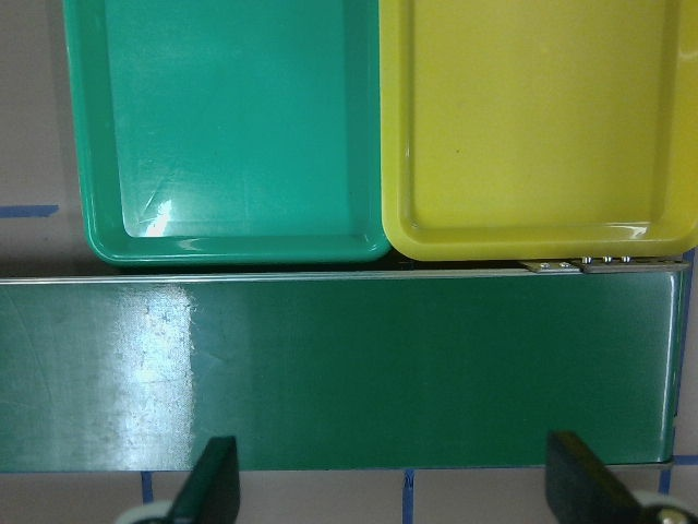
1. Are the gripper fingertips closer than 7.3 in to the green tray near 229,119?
no
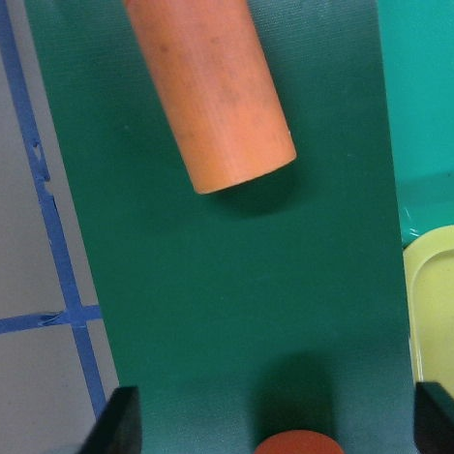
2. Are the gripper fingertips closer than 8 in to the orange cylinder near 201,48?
yes
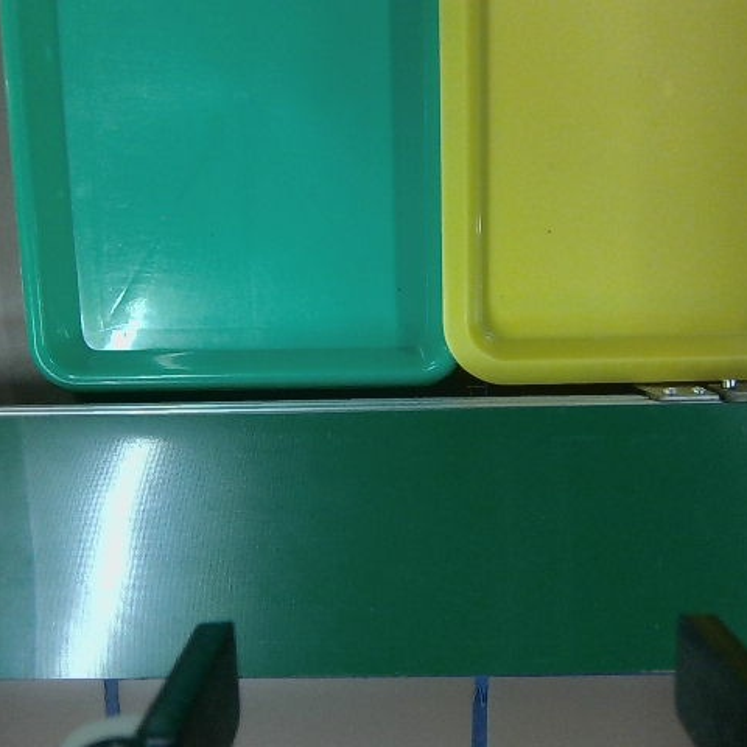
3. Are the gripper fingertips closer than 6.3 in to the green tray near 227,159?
no
